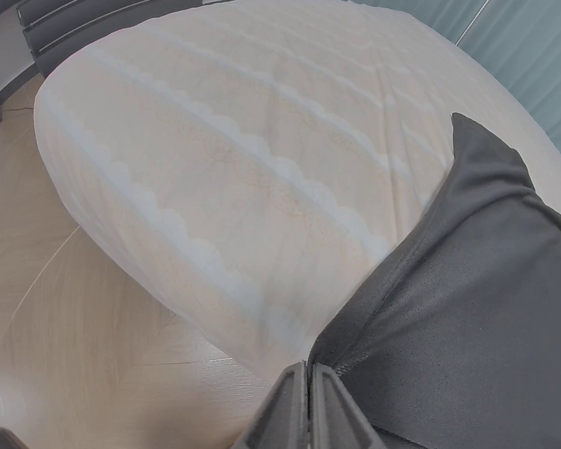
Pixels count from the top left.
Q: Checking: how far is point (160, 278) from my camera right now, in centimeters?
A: About 13.7 cm from the camera.
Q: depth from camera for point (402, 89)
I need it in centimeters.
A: It's roughly 24.6 cm from the lens.
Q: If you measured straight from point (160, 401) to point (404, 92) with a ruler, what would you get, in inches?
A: Somewhere around 28.8 in.
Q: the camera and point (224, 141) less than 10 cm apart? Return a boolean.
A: false
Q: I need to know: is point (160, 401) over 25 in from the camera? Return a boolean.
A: false
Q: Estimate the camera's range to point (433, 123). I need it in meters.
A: Roughly 0.224 m.
